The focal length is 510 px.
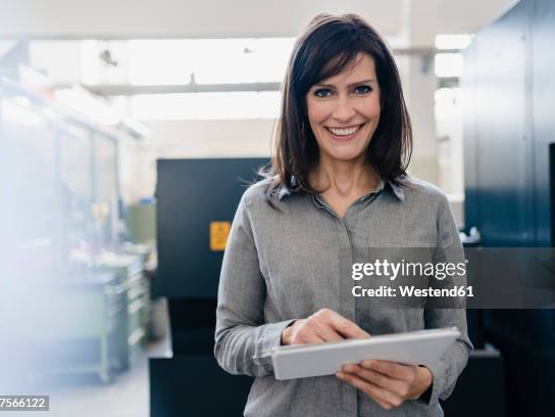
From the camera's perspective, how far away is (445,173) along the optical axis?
9626 mm

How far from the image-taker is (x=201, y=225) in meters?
1.99

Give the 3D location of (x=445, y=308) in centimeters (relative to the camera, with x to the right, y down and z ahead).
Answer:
(35, 21, 106)

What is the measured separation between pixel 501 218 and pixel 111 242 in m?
5.05

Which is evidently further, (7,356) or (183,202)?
(7,356)

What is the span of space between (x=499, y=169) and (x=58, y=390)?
374 centimetres

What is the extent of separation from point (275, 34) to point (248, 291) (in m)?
3.04

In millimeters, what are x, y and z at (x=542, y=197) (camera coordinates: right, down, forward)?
(951, -38, 1822)

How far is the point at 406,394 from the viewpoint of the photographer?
908 millimetres

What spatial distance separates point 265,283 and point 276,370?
27 centimetres

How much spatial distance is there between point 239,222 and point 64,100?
4.00 meters

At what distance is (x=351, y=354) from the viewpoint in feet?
2.76

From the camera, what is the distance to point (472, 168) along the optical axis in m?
2.52

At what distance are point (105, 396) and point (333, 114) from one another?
146 inches

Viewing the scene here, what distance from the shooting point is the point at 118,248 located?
19.5ft

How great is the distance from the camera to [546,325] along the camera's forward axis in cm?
181

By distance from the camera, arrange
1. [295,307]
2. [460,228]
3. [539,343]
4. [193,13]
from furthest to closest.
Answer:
1. [193,13]
2. [460,228]
3. [539,343]
4. [295,307]

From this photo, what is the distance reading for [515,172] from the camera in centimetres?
204

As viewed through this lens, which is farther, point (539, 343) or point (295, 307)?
point (539, 343)

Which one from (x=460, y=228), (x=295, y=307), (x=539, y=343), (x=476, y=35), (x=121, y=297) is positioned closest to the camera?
(x=295, y=307)

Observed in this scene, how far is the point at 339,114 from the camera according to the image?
1038 millimetres

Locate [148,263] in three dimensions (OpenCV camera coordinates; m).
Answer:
(-1.47, 0.62, 5.82)

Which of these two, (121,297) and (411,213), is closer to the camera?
(411,213)
